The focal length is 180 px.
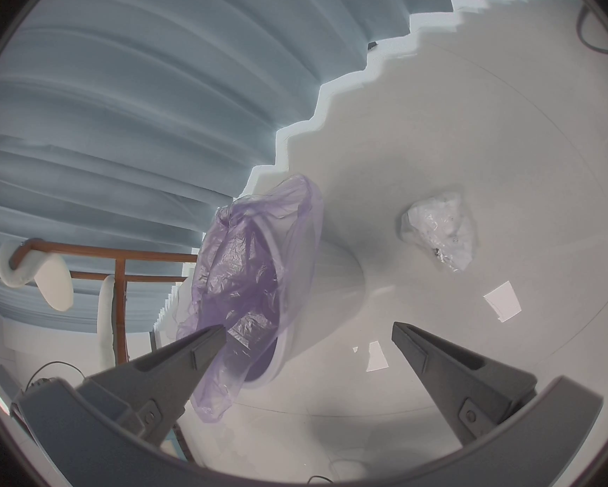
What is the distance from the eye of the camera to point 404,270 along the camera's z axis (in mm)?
287

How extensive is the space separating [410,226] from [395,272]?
9.0 centimetres

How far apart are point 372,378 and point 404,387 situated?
65mm

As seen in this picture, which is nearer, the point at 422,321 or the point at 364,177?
the point at 422,321

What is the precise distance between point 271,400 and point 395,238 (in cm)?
59.5

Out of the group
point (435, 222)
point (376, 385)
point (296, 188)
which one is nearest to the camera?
point (296, 188)

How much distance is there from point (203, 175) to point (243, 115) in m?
0.228

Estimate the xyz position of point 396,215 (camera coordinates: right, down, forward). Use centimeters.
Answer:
(17.1, -5.1, 31.1)

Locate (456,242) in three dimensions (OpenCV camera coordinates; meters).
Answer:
(0.217, 0.000, 0.209)

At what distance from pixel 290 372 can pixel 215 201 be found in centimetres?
59.7

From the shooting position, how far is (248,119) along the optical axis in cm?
43.5

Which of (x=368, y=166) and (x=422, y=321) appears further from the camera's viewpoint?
(x=368, y=166)

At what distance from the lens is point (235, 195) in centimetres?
65.0

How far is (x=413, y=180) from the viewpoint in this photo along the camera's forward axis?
0.947 feet

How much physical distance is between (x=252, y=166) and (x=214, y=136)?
232mm

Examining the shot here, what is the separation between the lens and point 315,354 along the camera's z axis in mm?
386

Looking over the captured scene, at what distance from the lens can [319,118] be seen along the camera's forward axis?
0.454m

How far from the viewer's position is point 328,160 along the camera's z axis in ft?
1.394

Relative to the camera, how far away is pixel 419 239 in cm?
25.3

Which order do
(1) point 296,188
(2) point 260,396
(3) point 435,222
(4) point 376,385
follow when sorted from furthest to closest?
(2) point 260,396 → (4) point 376,385 → (3) point 435,222 → (1) point 296,188

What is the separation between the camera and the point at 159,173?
42.9cm

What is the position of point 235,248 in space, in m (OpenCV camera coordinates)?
(-0.066, 0.005, 0.171)

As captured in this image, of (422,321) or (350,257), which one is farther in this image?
(350,257)
